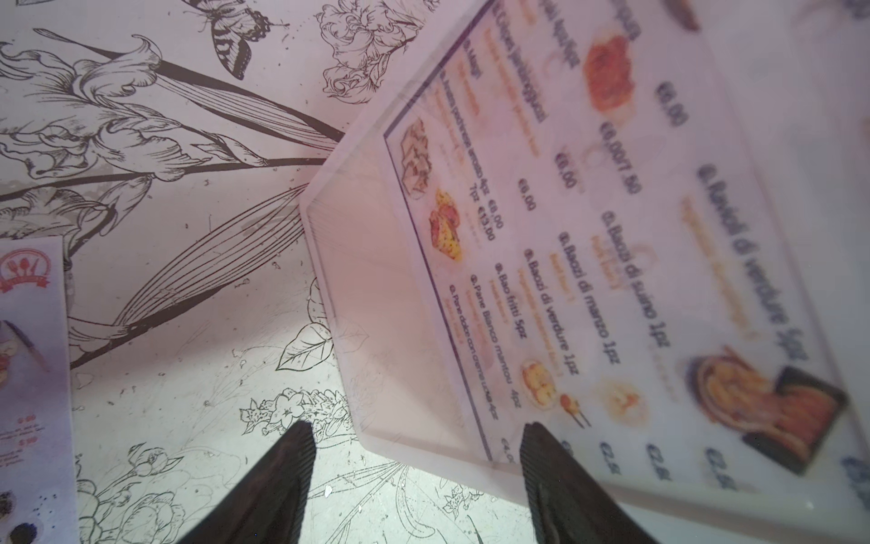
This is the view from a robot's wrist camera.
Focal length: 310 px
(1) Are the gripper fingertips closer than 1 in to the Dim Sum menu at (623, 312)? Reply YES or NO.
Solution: NO.
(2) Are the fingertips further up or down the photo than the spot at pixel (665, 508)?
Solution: Up.
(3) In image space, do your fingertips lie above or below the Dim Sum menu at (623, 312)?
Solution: Below.
